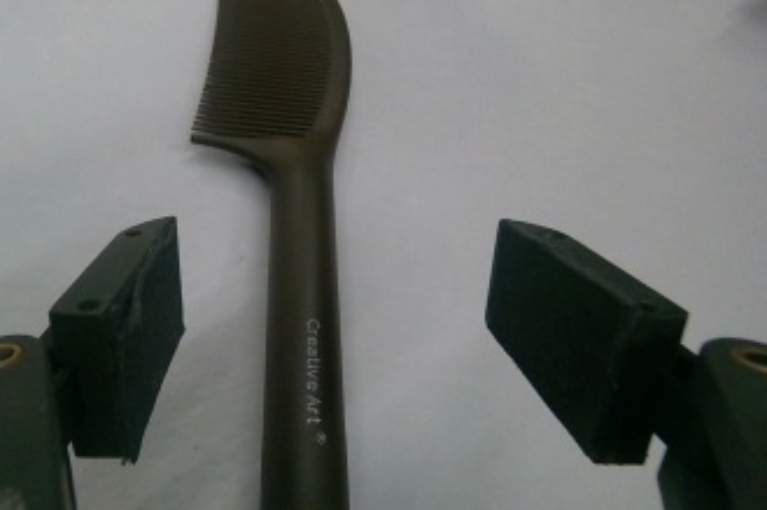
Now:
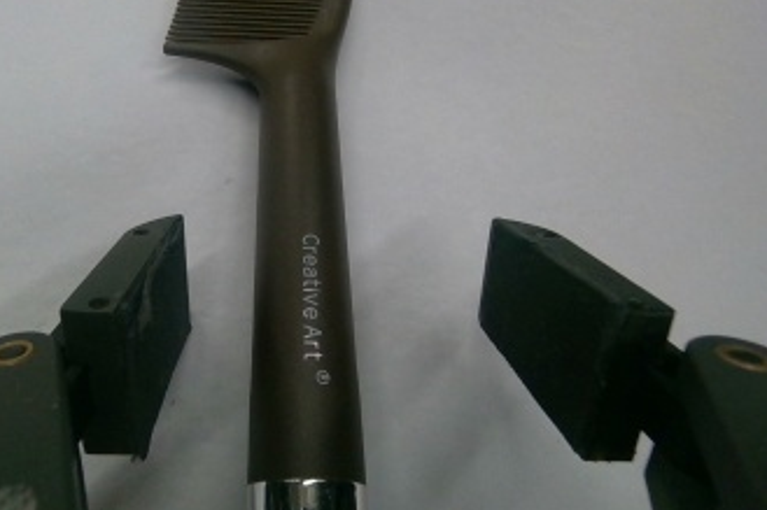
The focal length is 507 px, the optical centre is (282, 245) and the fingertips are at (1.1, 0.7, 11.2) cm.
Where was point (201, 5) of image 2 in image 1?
[220, 105]
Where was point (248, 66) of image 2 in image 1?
[259, 156]
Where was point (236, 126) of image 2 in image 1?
[249, 208]
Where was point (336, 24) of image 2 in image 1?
[336, 123]
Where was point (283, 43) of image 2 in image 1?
[289, 139]
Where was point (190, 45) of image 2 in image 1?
[211, 136]
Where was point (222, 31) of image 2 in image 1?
[238, 127]
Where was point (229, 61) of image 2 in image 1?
[243, 151]
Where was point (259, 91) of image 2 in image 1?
[268, 178]
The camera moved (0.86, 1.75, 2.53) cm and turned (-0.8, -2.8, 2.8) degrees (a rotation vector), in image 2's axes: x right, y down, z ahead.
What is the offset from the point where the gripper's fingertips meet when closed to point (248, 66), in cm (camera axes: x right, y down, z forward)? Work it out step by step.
In image 1: (259, 156)
Lens distortion: small
With the camera's turn undone = (259, 156) rotated by (0.8, 2.8, -2.8) degrees = (279, 149)
Parallax in y = 149 - 66 = 83 px
Pixels from centre = 149 - 245 = -96 px
Depth = (focal length * move down - pixels from centre * move ahead) / parallax = (507 * 1.75 - (-96) * 2.53) / 83 = (887.25 - (-242.88)) / 83 = 1130.13 / 83 = 13.6 cm
Right of the camera = (x - centre x) * depth / focal length = (248 - 282) * 13.6 / 507 = -0.9 cm
Down from the camera = (y - centre y) * depth / focal length = (66 - 245) * 13.6 / 507 = -4.8 cm
From the fingertips = (right, down, depth) - fingertips = (-0.9, -4.8, 13.6) - (1.1, 0.7, 11.2) = (-2.0, -5.5, 2.4) cm
Between the fingers? no
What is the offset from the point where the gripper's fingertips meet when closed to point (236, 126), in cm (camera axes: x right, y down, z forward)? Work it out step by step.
In image 1: (249, 208)
Lens distortion: small
With the camera's turn undone = (249, 208) rotated by (0.8, 2.8, -2.8) degrees = (272, 202)
Parallax in y = 202 - 126 = 76 px
Pixels from centre = 202 - 245 = -43 px
Depth = (focal length * move down - pixels from centre * move ahead) / parallax = (507 * 1.75 - (-43) * 2.53) / 76 = (887.25 - (-108.79)) / 76 = 996.04 / 76 = 13.1 cm
Right of the camera = (x - centre x) * depth / focal length = (236 - 282) * 13.1 / 507 = -1.2 cm
Down from the camera = (y - centre y) * depth / focal length = (126 - 245) * 13.1 / 507 = -3.1 cm
From the fingertips = (right, down, depth) - fingertips = (-1.2, -3.1, 13.1) - (1.1, 0.7, 11.2) = (-2.3, -3.8, 1.9) cm
Between the fingers? no
